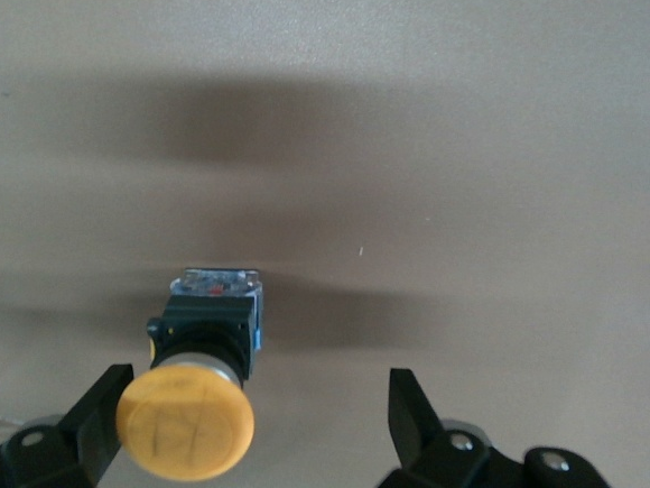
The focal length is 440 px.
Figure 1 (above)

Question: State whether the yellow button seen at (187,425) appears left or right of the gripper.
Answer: left

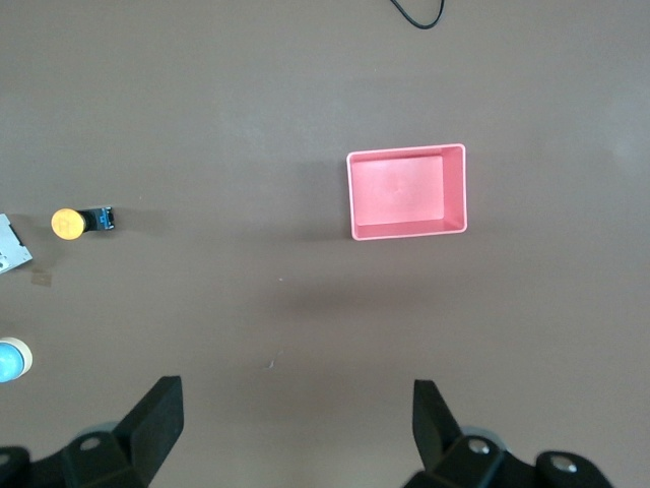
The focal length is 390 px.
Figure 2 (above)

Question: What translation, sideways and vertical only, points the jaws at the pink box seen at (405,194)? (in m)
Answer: 0.124 metres right, 0.085 metres up

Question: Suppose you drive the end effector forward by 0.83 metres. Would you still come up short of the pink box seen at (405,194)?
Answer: no

